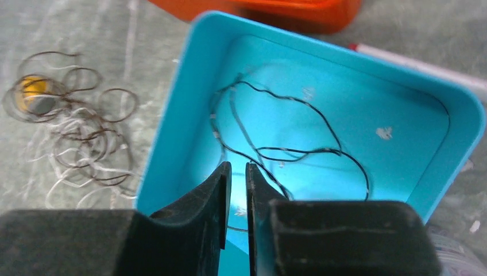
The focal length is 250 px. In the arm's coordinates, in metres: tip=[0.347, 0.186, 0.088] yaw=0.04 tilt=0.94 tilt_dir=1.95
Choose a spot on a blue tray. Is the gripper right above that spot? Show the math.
Blue tray: at (373, 96)
Where the gripper would land: (276, 158)
Offset right in the picture ≈ 0.075 m
Offset up in the picture ≈ 0.048 m
Picture right, in the arm's axes = (cos(yaw), sin(yaw)) = (cos(0.04), sin(0.04)) = (0.999, 0.040)
Picture up, in the arm's axes = (-sin(yaw), cos(yaw)) = (-0.040, 0.999)
Move = offset right * picture right + offset up * picture up = 0.075 * (0.999, 0.040) + 0.048 * (-0.040, 0.999) = (0.073, 0.051) m
Goal = tip + move = (0.347, 0.186) + (0.073, 0.051) = (0.420, 0.237) m
Distance to move = sqrt(0.073^2 + 0.051^2) = 0.089 m
Lined up (within 0.02 m)? 0.089 >= 0.02, so no
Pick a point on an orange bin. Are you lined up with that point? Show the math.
Orange bin: at (317, 16)
Where the gripper would land: (276, 158)
Offset right in the picture ≈ 0.040 m
Offset up in the picture ≈ 0.099 m
Picture right, in the arm's axes = (cos(yaw), sin(yaw)) = (cos(0.04), sin(0.04)) = (0.999, 0.040)
Picture up, in the arm's axes = (-sin(yaw), cos(yaw)) = (-0.040, 0.999)
Move = offset right * picture right + offset up * picture up = 0.040 * (0.999, 0.040) + 0.099 * (-0.040, 0.999) = (0.036, 0.101) m
Goal = tip + move = (0.347, 0.186) + (0.036, 0.101) = (0.383, 0.287) m
Distance to move = sqrt(0.036^2 + 0.101^2) = 0.107 m
Lined up (within 0.02 m)? 0.107 >= 0.02, so no
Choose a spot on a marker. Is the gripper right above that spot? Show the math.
Marker: at (475, 83)
Where the gripper would land: (276, 158)
Offset right in the picture ≈ 0.131 m
Offset up in the picture ≈ 0.052 m
Picture right, in the arm's axes = (cos(yaw), sin(yaw)) = (cos(0.04), sin(0.04)) = (0.999, 0.040)
Picture up, in the arm's axes = (-sin(yaw), cos(yaw)) = (-0.040, 0.999)
Move = offset right * picture right + offset up * picture up = 0.131 * (0.999, 0.040) + 0.052 * (-0.040, 0.999) = (0.129, 0.057) m
Goal = tip + move = (0.347, 0.186) + (0.129, 0.057) = (0.476, 0.243) m
Distance to move = sqrt(0.129^2 + 0.057^2) = 0.141 m
Lined up (within 0.02 m)? 0.141 >= 0.02, so no
